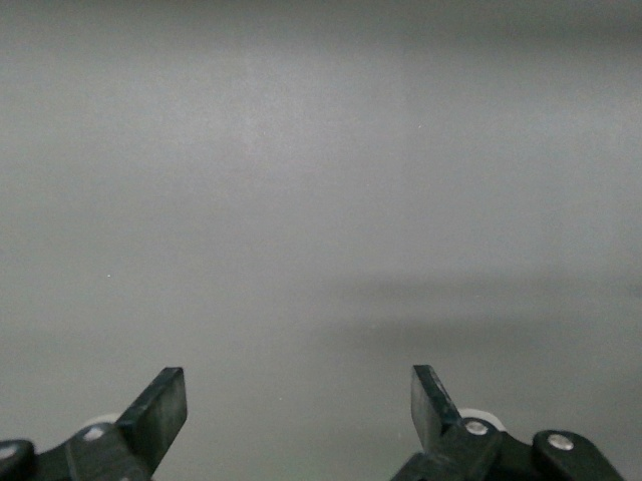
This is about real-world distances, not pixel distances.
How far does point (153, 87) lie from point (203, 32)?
0.332 feet

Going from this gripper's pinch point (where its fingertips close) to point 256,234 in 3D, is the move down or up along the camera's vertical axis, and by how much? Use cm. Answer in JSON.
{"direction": "up", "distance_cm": 7.6}

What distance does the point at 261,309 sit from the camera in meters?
0.578

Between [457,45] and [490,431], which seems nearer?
[490,431]

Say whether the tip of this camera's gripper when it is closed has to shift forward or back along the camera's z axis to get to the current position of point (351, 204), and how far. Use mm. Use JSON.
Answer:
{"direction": "forward", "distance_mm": 389}

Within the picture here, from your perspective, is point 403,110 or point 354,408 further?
point 354,408

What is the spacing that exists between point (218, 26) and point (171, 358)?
483 mm

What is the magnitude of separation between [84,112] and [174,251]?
22.9 centimetres

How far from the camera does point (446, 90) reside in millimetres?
528

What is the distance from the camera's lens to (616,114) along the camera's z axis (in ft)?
1.733

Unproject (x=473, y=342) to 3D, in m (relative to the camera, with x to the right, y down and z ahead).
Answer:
(0.224, 0.146, 0.579)

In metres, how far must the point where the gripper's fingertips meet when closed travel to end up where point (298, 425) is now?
0.492

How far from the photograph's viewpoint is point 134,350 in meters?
0.592

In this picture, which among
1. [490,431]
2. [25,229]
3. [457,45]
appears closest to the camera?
[490,431]

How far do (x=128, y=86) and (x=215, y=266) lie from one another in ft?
0.909

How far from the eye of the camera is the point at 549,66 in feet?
1.710

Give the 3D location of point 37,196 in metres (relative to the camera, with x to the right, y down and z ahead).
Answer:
(-0.417, -0.070, 0.561)

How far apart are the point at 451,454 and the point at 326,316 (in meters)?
0.489

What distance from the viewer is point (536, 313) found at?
571 mm

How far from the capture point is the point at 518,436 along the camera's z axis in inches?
23.58

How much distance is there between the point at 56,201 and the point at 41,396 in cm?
30.9

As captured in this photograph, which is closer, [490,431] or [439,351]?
[490,431]

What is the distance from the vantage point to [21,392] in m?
0.605

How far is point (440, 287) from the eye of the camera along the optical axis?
1.864ft

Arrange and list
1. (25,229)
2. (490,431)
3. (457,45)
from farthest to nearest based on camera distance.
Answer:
(25,229) > (457,45) > (490,431)

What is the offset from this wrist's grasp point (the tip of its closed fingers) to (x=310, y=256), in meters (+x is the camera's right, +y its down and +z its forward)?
(-0.009, -0.046, 0.401)

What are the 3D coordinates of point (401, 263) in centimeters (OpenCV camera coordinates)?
(11.2, 2.6, 56.4)
